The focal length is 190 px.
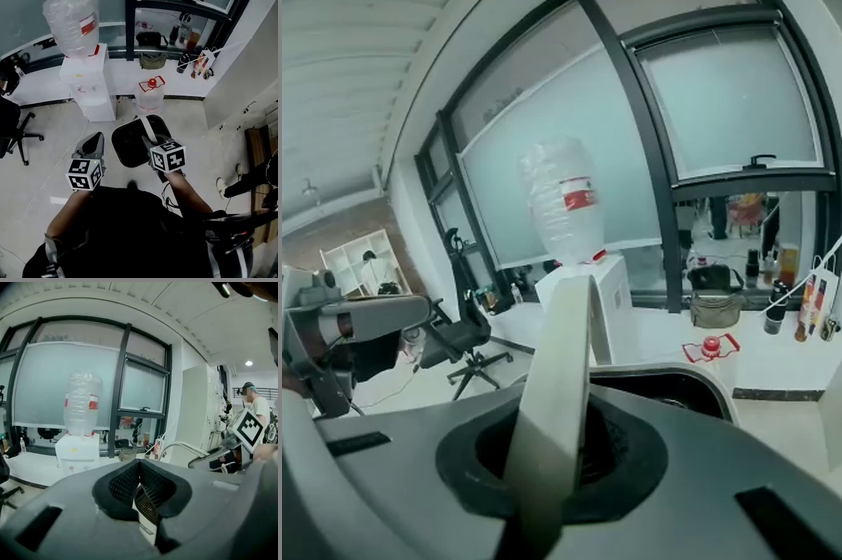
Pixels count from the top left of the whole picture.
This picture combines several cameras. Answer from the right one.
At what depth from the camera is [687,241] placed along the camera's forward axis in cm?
103.8

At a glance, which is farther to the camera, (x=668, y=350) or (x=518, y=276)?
(x=518, y=276)

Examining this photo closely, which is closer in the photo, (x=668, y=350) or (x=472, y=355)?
(x=668, y=350)

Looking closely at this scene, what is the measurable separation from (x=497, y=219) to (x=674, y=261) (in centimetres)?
151.8

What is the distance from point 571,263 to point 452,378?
1.706 m

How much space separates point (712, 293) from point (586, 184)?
3.414ft

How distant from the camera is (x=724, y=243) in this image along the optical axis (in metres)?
0.952

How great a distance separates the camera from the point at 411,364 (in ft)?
6.504

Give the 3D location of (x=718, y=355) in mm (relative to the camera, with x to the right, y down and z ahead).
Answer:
(603, 285, 585)

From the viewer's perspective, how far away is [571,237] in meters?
0.655

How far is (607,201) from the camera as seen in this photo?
3.606 ft

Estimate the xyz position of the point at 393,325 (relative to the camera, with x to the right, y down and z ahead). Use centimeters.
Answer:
(-15.9, 4.2, 14.0)

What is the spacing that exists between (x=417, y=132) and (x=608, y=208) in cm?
244.2

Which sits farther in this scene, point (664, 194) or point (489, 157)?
point (489, 157)

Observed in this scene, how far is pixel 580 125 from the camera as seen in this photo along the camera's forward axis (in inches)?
37.85

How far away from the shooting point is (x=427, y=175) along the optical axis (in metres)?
2.146

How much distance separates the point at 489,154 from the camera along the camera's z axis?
1.429 m

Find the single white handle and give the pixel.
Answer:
(560,367)
